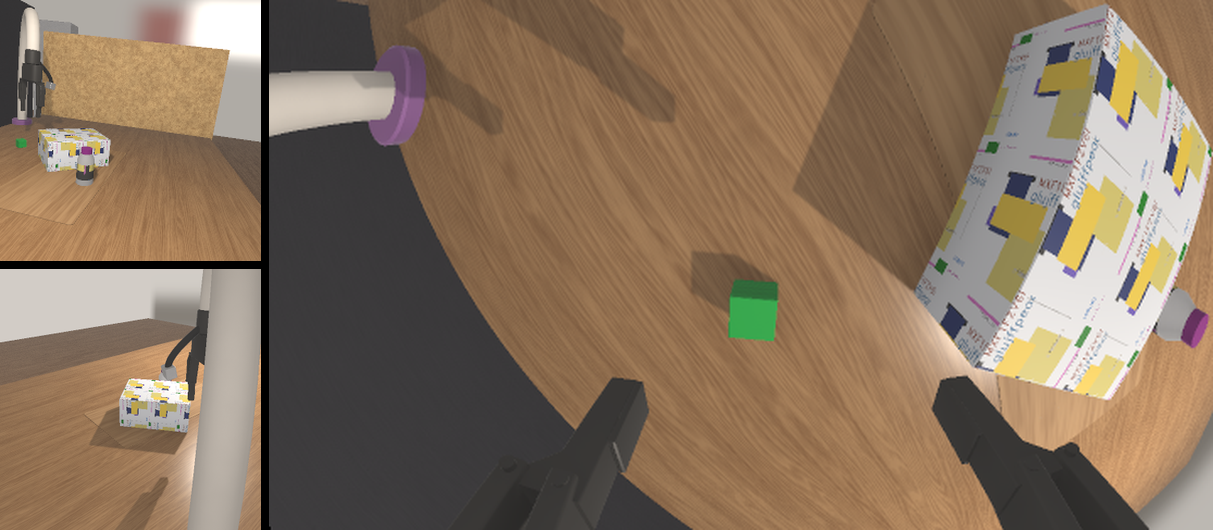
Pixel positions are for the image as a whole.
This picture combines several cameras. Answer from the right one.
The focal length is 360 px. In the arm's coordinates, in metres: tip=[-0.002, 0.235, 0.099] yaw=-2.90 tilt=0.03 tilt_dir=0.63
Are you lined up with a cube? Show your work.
Cube: at (753, 309)
Where the gripper would land: (786, 268)
Error right in the image: about -0.018 m
Error up in the image: about -0.015 m
Image right, in the arm's axes = (cos(yaw), sin(yaw)) = (cos(-2.90), sin(-2.90)) = (-0.971, -0.239)
Image up, in the arm's axes = (-sin(yaw), cos(yaw)) = (0.239, -0.971)
Move = error right * image right + error up * image up = -0.018 * (-0.971, -0.239) + (-0.015) * (0.239, -0.971) = (0.014, 0.019) m
Target = tip + move = (-0.002, 0.235) + (0.014, 0.019) = (0.012, 0.254) m
Length of the move = sqrt(0.014^2 + 0.019^2) = 0.024 m
Lined up (within 0.02 m)? 0.024 >= 0.02, so no
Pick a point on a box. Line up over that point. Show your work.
Box: at (1069, 209)
Where the gripper would land: (786, 268)
Error right in the image: about 0.120 m
Error up in the image: about 0.059 m
Image right, in the arm's axes = (cos(yaw), sin(yaw)) = (cos(-2.90), sin(-2.90)) = (-0.971, -0.239)
Image up, in the arm's axes = (-sin(yaw), cos(yaw)) = (0.239, -0.971)
Move = error right * image right + error up * image up = 0.120 * (-0.971, -0.239) + 0.059 * (0.239, -0.971) = (-0.102, -0.086) m
Target = tip + move = (-0.002, 0.235) + (-0.102, -0.086) = (-0.104, 0.149) m
Length of the move = sqrt((-0.102)^2 + (-0.086)^2) = 0.133 m
Lined up to begin with (within 0.02 m)? 0.133 >= 0.02, so no
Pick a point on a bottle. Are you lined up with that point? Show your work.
Bottle: at (1169, 314)
Where the gripper would land: (786, 268)
Error right in the image: about 0.311 m
Error up in the image: about -0.019 m
Image right, in the arm's axes = (cos(yaw), sin(yaw)) = (cos(-2.90), sin(-2.90)) = (-0.971, -0.239)
Image up, in the arm's axes = (-sin(yaw), cos(yaw)) = (0.239, -0.971)
Move = error right * image right + error up * image up = 0.311 * (-0.971, -0.239) + (-0.019) * (0.239, -0.971) = (-0.307, -0.056) m
Target = tip + move = (-0.002, 0.235) + (-0.307, -0.056) = (-0.309, 0.179) m
Length of the move = sqrt((-0.307)^2 + (-0.056)^2) = 0.312 m
Lined up (within 0.02 m)? 0.312 >= 0.02, so no
